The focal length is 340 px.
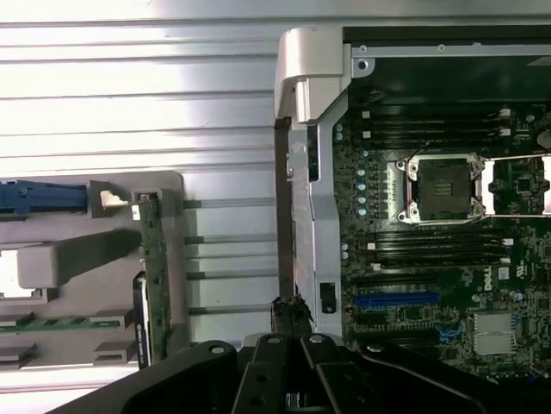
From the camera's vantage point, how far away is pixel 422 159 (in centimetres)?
36.1

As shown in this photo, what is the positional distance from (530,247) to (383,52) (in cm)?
30.3

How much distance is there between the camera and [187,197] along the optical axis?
374 mm

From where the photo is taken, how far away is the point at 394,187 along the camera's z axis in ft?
1.186

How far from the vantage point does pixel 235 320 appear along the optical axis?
14.98 inches

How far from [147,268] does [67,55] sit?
25.7 centimetres

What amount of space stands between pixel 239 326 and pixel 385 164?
0.239m

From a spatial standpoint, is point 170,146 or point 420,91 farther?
point 170,146

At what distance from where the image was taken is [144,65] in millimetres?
367

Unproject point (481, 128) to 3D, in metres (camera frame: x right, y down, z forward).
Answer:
(0.222, -0.088, 0.360)

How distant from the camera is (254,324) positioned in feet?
1.250

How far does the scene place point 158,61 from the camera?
36.7 cm

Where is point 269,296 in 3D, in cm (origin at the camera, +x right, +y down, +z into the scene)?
(-0.6, 9.5, 38.0)

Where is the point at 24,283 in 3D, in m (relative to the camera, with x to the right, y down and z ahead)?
(-0.170, 0.049, 0.228)

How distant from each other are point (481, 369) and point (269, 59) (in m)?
0.415

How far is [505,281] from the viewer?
14.59 inches

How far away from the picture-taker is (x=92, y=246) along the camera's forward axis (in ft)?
0.945

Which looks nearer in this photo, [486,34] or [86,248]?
[486,34]

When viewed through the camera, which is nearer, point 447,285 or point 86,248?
point 86,248

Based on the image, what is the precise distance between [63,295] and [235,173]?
230 millimetres

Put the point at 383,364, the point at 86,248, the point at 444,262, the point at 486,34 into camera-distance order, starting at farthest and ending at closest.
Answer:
the point at 444,262 > the point at 86,248 > the point at 486,34 > the point at 383,364

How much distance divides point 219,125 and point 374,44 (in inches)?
8.03

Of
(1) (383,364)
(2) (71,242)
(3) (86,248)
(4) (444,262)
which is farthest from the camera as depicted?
(4) (444,262)
